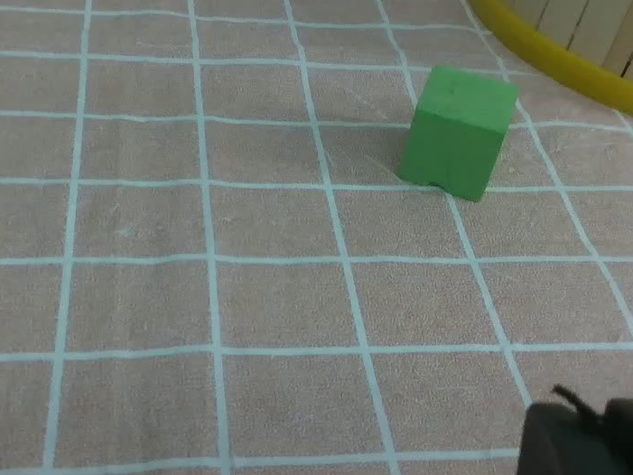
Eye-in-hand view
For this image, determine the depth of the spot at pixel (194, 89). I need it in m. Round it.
Approx. 0.34 meters.
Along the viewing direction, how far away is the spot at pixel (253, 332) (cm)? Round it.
Approx. 26 centimeters.
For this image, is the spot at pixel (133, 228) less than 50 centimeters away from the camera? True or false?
True.
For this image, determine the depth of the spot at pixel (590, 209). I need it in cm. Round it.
Approx. 33 centimeters.
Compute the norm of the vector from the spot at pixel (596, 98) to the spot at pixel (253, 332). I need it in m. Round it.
Approx. 0.22 meters.
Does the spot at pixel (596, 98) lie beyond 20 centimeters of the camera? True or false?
True.
